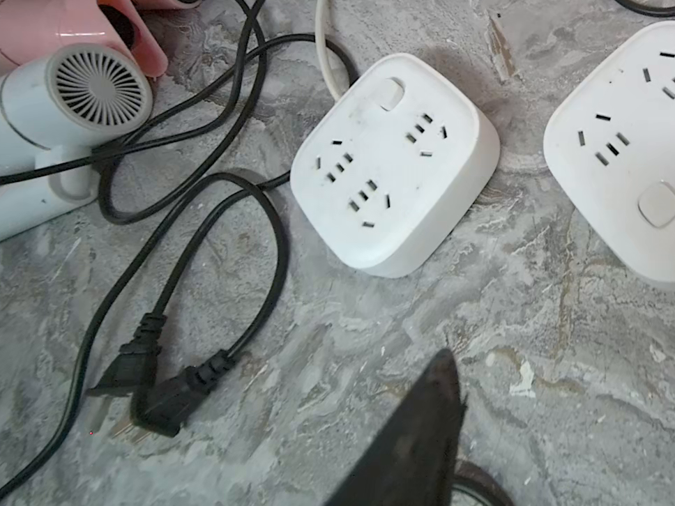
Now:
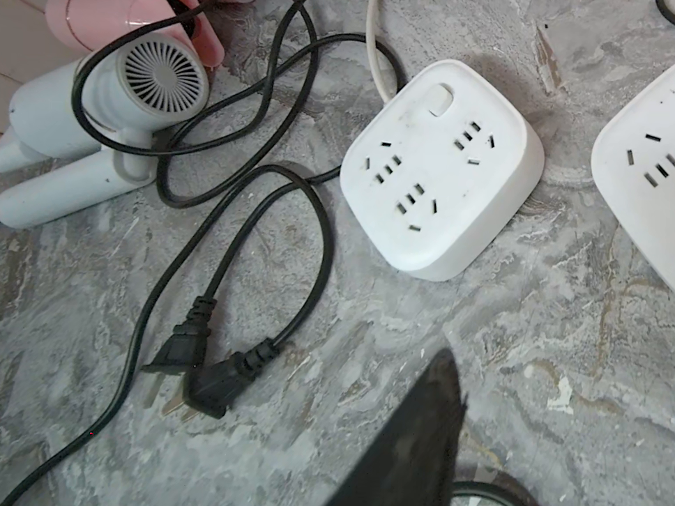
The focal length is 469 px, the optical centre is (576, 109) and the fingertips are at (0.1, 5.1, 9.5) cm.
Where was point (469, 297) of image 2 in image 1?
[428, 291]
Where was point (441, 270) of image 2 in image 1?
[398, 265]
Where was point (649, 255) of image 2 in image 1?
[603, 234]
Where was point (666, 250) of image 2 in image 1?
[618, 227]
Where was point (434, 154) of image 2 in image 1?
[386, 149]
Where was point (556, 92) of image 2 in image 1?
[510, 80]
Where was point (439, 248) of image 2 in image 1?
[394, 243]
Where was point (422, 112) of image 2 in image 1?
[373, 107]
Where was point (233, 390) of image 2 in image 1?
[187, 406]
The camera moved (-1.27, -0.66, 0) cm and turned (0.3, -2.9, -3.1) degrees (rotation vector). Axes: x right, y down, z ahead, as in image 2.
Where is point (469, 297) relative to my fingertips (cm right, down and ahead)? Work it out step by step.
Same point in image 1: (428, 291)
Lens distortion: small
Corrected for the turn = (428, 291) rotated by (-0.3, 2.9, 3.1) degrees = (444, 284)
Parallax in x = 444 − 469 = -25 px
Pixels from centre = 444 − 576 = -132 px
Depth = (focal length × move right − pixels from centre × move ahead) ÷ parallax = (469 × (-1.27) − (-132) × 0) ÷ (-25) = (-595.63 − 0) ÷ (-25) = -595.63 ÷ (-25) = 23.8 cm
Right of the camera ≈ -5.4 cm
Down from the camera ≈ 9.0 cm
Offset = (right, down, depth) − fingertips = (-5.4, 9.0, 23.8) − (0.1, 5.1, 9.5) = (-5.5, 3.9, 14.3) cm
Would the fingertips close on that exact spot? no
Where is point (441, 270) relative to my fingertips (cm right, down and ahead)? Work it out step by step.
Same point in image 1: (398, 265)
Lens distortion: small
Corrected for the turn = (398, 265) rotated by (-0.3, 2.9, 3.1) degrees = (416, 256)
Parallax in x = 416 − 441 = -25 px
Pixels from centre = 416 − 576 = -160 px
Depth = (focal length × move right − pixels from centre × move ahead) ÷ parallax = (469 × (-1.27) − (-160) × 0) ÷ (-25) = (-595.63 − 0) ÷ (-25) = -595.63 ÷ (-25) = 23.8 cm
Right of the camera ≈ -6.8 cm
Down from the camera ≈ 7.7 cm
Offset = (right, down, depth) − fingertips = (-6.8, 7.7, 23.8) − (0.1, 5.1, 9.5) = (-6.9, 2.6, 14.3) cm
Would the fingertips close on that exact spot? no
